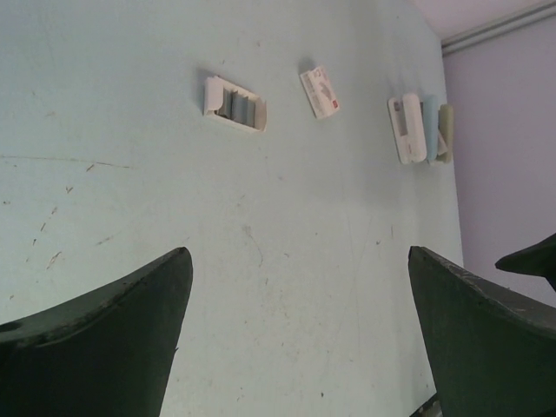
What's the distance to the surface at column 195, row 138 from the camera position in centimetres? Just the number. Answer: 30.8
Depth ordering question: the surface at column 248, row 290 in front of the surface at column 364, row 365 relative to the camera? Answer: Yes.
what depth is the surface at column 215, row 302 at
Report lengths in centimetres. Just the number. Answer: 30.5
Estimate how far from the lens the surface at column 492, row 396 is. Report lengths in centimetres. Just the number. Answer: 8.1
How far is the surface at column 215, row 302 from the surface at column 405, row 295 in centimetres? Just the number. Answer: 34.7
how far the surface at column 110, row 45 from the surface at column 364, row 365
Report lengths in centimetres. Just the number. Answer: 42.0
